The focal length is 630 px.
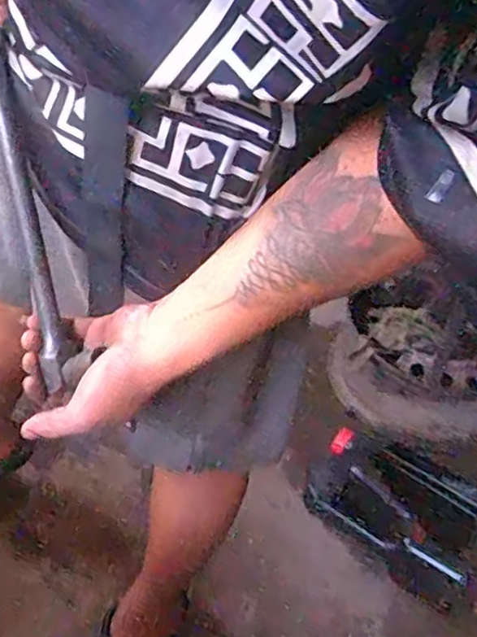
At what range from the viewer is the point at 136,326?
16.95 inches

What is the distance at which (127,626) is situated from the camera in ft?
2.713

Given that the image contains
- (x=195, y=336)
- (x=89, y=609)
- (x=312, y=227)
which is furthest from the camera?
(x=89, y=609)

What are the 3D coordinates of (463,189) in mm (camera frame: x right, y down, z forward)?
(96, -56, 280)

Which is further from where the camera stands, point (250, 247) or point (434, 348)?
point (434, 348)

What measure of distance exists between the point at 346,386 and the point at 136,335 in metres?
0.851

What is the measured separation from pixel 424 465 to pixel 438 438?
5.7cm

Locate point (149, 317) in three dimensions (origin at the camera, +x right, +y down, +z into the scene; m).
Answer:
(-0.061, -0.001, 0.428)

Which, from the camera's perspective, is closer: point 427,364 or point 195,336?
point 195,336

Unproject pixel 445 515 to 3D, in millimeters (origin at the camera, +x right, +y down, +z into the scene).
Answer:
(337, 321, 1102)

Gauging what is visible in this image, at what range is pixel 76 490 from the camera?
1026 mm

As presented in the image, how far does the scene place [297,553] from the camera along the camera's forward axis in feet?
3.443

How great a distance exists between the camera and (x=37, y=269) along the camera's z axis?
1.487 ft

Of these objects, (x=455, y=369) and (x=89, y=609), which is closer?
(x=89, y=609)

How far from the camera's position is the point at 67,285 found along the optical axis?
0.515m

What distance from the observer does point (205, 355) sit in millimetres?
402

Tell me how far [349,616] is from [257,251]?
0.797 metres

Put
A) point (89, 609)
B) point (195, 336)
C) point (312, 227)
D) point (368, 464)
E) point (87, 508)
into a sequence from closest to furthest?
point (312, 227), point (195, 336), point (89, 609), point (87, 508), point (368, 464)

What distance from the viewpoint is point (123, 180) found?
0.385 meters

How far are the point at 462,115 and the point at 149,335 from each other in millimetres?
239

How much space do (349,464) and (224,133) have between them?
86.9cm

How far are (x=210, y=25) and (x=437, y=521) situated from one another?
98.4 centimetres

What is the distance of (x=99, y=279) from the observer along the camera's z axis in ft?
1.568
